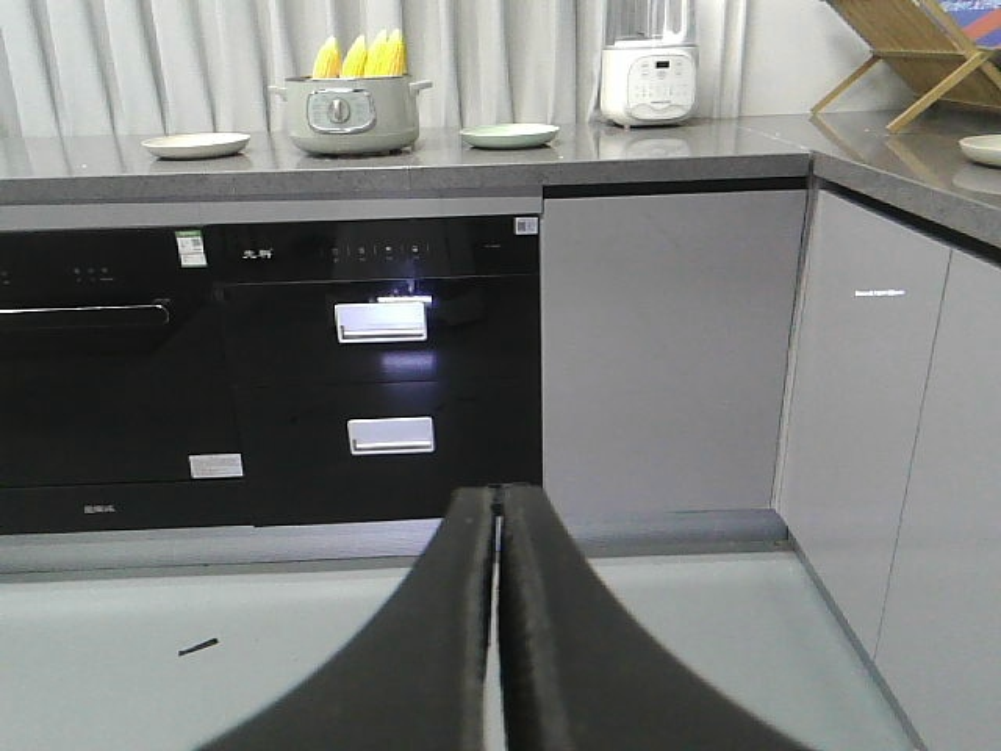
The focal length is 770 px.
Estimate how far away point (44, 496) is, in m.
1.568
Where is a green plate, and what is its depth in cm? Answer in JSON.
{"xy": [491, 136], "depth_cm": 146.5}
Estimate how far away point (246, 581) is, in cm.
162.3
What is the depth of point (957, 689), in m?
0.955
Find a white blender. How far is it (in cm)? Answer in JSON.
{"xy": [651, 50], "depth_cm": 166.4}
